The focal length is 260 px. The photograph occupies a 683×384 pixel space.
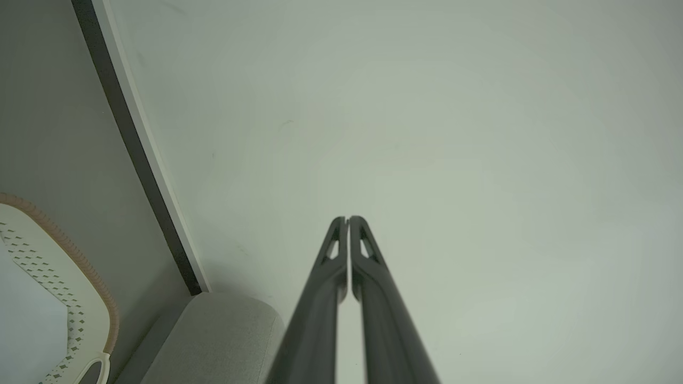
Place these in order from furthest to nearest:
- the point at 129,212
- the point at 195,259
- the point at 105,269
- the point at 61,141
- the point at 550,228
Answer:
1. the point at 195,259
2. the point at 550,228
3. the point at 129,212
4. the point at 105,269
5. the point at 61,141

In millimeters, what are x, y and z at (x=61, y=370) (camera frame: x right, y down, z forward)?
(-405, 242, 346)

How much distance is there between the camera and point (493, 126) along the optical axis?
54.5cm

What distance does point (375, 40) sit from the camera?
46.9cm

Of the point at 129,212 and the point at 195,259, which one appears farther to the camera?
the point at 195,259

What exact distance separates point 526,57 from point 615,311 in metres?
0.933

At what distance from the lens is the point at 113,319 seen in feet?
1.269

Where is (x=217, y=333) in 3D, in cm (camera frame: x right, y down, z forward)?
(-28.2, 29.6, 58.4)

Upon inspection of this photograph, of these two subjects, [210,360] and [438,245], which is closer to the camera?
[210,360]

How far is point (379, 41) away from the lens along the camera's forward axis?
47.0 cm

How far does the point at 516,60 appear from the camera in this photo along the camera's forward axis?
1.573ft

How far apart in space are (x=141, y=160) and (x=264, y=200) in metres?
0.296

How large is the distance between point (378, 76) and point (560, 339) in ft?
3.688

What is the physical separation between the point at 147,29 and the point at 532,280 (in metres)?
1.136

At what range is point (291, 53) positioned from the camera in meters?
0.482

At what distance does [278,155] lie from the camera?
58.8cm

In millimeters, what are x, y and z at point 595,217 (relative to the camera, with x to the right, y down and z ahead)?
(662, 37, 652)

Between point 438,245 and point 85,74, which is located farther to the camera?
point 438,245

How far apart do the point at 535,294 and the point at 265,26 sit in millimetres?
1024

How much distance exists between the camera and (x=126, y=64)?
489 mm

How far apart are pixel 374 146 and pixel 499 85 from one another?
0.891ft

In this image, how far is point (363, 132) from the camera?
1.831 ft

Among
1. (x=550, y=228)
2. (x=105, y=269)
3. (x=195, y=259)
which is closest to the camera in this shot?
(x=105, y=269)
